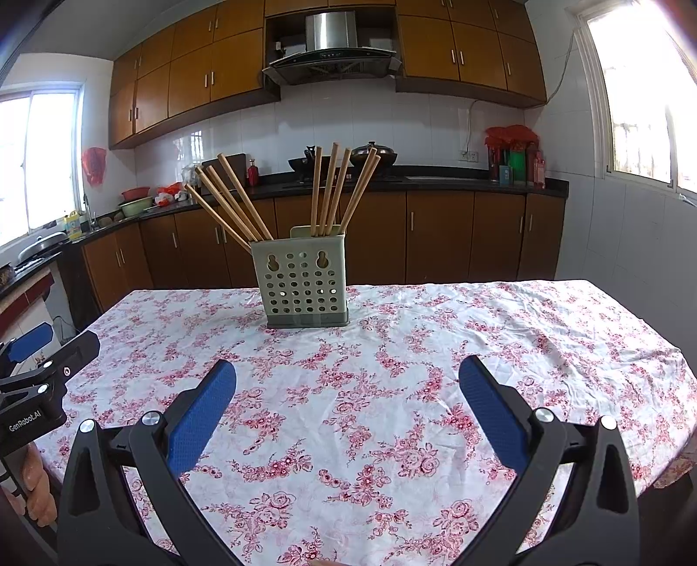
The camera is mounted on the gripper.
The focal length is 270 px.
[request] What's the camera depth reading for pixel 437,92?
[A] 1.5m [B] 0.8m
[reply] [A] 1.5m
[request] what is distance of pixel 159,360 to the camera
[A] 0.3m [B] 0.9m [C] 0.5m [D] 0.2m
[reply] [A] 0.3m
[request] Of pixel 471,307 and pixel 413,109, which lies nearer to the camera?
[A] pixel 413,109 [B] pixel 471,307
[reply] [B] pixel 471,307
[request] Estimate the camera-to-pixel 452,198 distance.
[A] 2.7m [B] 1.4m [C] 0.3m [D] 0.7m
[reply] [B] 1.4m
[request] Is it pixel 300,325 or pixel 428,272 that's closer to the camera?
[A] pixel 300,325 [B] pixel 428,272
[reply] [A] pixel 300,325
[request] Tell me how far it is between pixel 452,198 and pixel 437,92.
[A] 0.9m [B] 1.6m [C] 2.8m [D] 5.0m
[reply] [A] 0.9m
